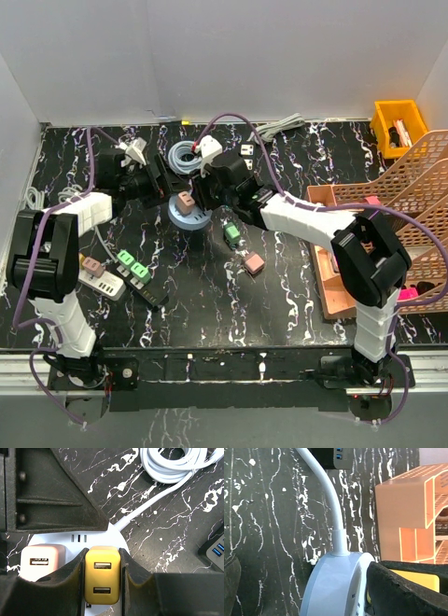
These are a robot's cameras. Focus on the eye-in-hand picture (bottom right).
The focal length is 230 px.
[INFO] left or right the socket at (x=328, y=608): Right
